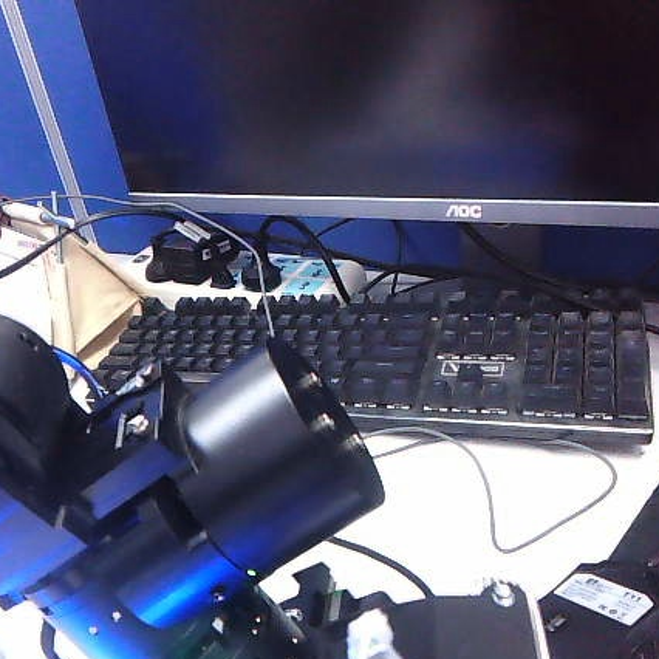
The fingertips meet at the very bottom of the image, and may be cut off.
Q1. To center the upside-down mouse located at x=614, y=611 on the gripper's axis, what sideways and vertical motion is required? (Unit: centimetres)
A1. right by 17.5 centimetres, then down by 18.2 centimetres

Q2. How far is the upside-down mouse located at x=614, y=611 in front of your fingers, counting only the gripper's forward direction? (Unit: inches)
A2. 6.3 inches

